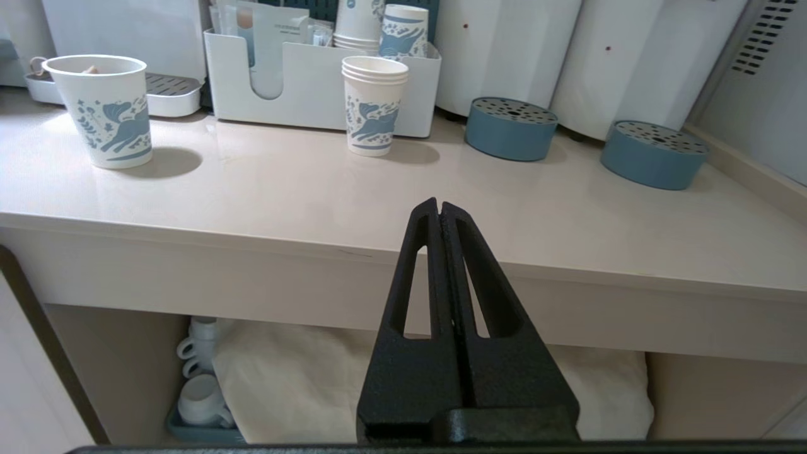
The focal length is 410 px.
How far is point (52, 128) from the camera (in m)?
0.446
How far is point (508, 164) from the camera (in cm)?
53.1
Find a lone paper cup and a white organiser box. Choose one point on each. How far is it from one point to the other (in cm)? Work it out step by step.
Lone paper cup: pixel (104, 111), depth: about 35.9 cm
White organiser box: pixel (302, 88), depth: about 50.6 cm
Gap in the image plane: about 15.5 cm
Depth gap = 50.6 - 35.9 = 14.7 cm
Total distance = sqrt(gap in the image plane^2 + depth gap^2) = sqrt(15.5^2 + 14.7^2) = 21.4 cm
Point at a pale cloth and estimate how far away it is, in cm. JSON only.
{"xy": [302, 378], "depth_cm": 62.0}
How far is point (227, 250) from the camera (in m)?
0.339
